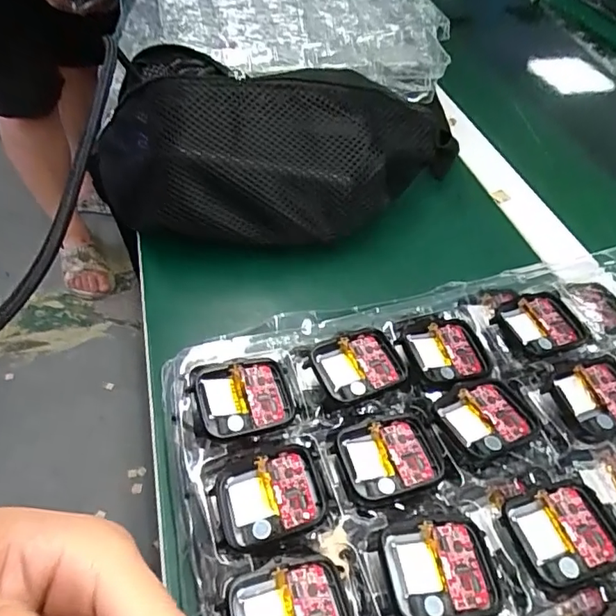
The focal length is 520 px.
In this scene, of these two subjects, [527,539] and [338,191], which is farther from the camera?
[338,191]

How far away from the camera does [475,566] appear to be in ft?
0.661

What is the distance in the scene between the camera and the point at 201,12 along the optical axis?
0.522 meters

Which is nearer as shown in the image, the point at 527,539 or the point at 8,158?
the point at 527,539

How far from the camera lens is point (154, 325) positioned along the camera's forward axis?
14.46 inches

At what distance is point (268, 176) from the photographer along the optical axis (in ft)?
1.149

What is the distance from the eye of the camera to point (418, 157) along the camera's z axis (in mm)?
391

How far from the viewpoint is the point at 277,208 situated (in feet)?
1.188

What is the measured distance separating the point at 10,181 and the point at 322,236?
1253 millimetres

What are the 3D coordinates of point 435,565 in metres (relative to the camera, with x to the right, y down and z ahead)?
(0.049, 0.099, 0.201)

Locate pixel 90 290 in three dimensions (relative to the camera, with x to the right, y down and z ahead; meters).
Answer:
(-0.520, -0.042, 1.241)

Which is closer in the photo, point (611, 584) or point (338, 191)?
point (611, 584)

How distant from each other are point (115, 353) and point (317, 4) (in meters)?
0.869

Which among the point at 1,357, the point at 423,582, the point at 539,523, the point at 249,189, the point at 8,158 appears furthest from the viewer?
the point at 8,158

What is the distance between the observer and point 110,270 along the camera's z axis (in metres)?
1.270

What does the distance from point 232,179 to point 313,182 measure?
0.055 meters

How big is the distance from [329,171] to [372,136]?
0.136 feet

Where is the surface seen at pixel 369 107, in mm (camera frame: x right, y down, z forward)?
(44, -143, 370)

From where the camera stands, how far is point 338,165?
35.7 cm

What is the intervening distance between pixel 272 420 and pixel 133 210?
0.747 feet

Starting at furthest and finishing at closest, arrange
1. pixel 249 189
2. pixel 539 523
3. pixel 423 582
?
pixel 249 189 → pixel 539 523 → pixel 423 582

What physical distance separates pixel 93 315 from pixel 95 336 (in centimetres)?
6.5

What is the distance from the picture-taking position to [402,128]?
0.384 meters
